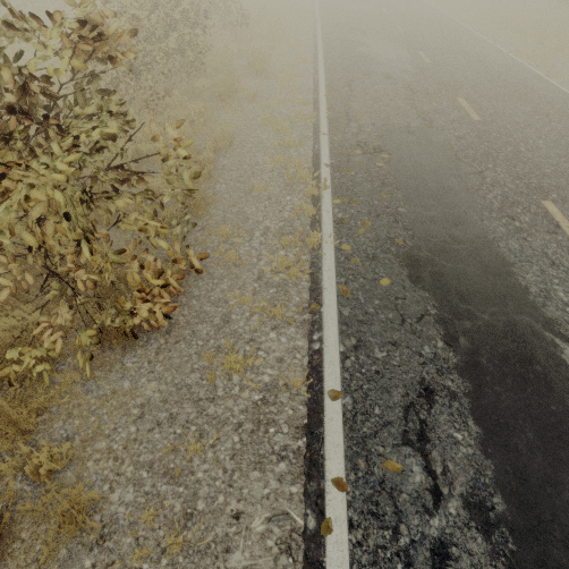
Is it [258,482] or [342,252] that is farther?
[342,252]

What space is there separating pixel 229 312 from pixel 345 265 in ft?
5.60

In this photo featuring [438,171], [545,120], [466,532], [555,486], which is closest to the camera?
[466,532]

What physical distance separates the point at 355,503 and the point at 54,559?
7.75 feet

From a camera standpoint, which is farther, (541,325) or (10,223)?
(541,325)

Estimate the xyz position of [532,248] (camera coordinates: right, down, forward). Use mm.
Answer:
(3509, -538, 5381)

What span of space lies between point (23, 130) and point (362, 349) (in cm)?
385

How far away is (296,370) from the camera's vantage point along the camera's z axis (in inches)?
159

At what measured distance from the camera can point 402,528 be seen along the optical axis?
3018 millimetres

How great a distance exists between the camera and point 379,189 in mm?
6382

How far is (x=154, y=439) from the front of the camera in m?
3.48

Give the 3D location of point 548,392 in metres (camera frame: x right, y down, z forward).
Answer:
(2.57, 1.04, 3.84)

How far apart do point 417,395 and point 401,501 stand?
0.98 metres

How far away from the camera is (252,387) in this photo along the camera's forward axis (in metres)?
3.92

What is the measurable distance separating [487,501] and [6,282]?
454 centimetres

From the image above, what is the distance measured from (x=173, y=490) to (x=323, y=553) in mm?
1303

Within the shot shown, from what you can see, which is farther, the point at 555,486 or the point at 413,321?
the point at 413,321

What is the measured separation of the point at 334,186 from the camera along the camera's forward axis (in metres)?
6.47

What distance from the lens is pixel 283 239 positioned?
5.42 metres

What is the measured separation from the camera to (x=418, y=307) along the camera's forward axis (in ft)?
14.9

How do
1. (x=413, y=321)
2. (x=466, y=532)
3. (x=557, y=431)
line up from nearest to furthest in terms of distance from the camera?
(x=466, y=532) < (x=557, y=431) < (x=413, y=321)

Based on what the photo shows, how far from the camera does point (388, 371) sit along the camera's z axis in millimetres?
3945

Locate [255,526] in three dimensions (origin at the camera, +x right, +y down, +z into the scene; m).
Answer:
(-0.25, 1.93, 3.08)
